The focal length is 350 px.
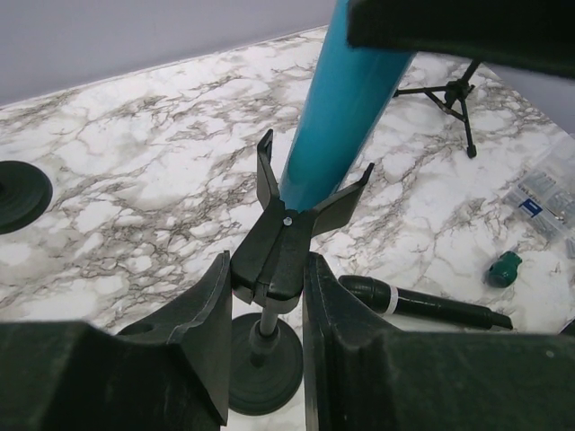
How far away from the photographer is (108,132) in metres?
0.540

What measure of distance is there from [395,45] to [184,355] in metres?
0.097

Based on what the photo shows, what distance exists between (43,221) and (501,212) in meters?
0.676

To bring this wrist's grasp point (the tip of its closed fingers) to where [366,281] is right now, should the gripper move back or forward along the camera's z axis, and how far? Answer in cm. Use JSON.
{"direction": "forward", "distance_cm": 28.2}

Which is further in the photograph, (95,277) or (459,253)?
(459,253)

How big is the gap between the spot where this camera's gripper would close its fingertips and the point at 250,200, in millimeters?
371

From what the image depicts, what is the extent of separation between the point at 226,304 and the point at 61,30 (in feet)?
1.941

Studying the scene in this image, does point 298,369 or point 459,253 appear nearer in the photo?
point 298,369

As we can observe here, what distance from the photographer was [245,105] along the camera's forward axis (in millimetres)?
611

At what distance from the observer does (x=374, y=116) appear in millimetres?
133

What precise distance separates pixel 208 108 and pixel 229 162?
122mm

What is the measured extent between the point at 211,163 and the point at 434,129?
41.0 cm

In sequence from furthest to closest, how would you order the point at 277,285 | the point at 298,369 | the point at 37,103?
the point at 37,103 > the point at 298,369 > the point at 277,285

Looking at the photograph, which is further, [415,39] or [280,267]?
[280,267]

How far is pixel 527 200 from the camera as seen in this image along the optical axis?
540 mm

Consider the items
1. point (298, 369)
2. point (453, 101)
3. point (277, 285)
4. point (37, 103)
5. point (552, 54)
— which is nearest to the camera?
point (552, 54)

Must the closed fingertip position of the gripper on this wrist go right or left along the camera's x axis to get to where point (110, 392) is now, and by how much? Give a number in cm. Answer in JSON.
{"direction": "left", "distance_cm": 1.8}

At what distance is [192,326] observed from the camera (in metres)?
0.078

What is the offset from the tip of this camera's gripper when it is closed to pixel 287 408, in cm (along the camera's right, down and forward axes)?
(0.3, 18.8, 23.5)

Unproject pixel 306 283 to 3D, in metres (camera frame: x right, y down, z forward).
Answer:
(0.006, 0.021, 0.118)

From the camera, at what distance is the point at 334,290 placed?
0.101 metres

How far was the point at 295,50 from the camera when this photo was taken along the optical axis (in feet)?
2.332

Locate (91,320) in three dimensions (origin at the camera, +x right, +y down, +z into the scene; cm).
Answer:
(-22.9, 11.5, 40.1)

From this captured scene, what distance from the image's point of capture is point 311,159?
5.86 inches

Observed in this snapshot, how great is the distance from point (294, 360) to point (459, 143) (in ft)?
1.604

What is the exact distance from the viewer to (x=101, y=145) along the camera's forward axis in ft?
1.729

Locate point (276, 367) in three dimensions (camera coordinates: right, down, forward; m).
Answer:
(-0.015, 0.166, 0.394)
